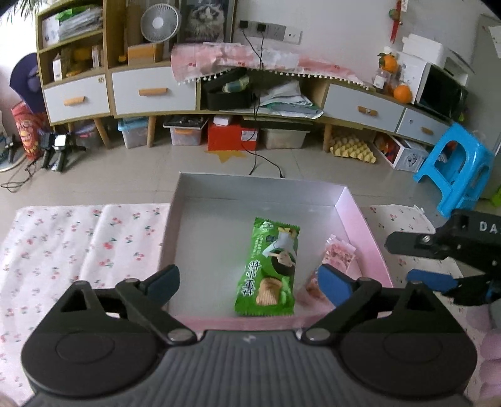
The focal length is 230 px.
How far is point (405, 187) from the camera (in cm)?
104.5
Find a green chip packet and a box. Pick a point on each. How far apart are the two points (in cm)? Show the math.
Green chip packet: pixel (266, 281), depth ≈ 21.1 cm
Box: pixel (404, 154), depth ≈ 108.7 cm
Gap in the image plane ≈ 96.0 cm
Depth gap = 108.7 - 21.1 = 87.6 cm
Total distance = √(gap in the image plane² + depth gap²) = √(96.0² + 87.6²) = 130.0 cm
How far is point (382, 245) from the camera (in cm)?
31.9
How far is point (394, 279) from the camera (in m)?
0.273
